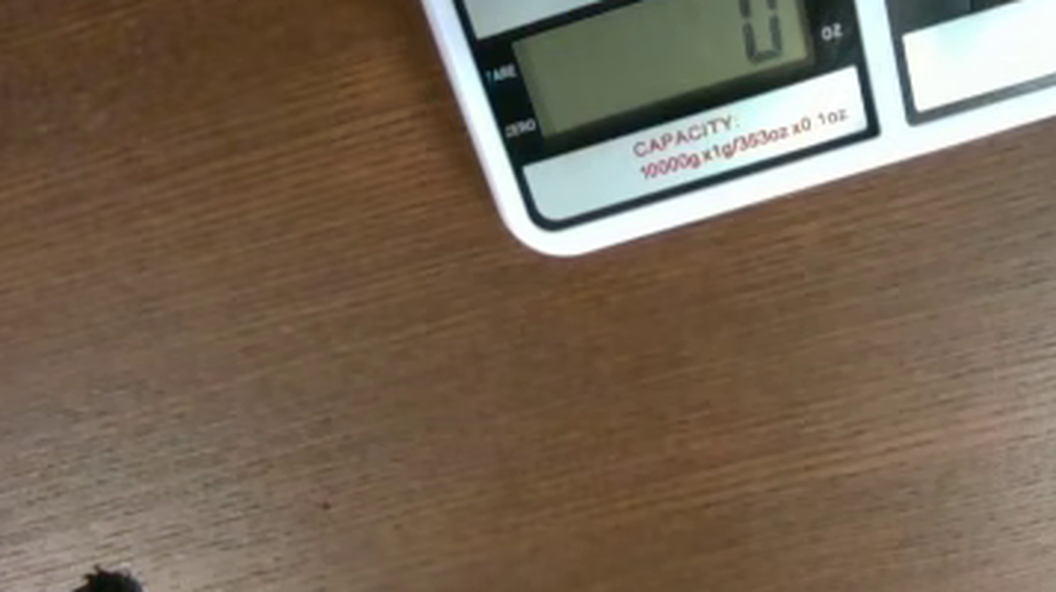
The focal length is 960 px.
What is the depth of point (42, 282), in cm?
20.8
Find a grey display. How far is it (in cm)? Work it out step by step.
Pixel: (717, 34)
Opposite edges: (527, 87), (803, 8)
Apparent size = √((803 - 527)² + (87 - 8)²) = 287 px
True size ≈ 5.2 cm
Distance = focal length · true size / apparent size = 960 · 5.2 / 287 = 17.4 cm
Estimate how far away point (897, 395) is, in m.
0.214
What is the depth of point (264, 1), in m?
0.190
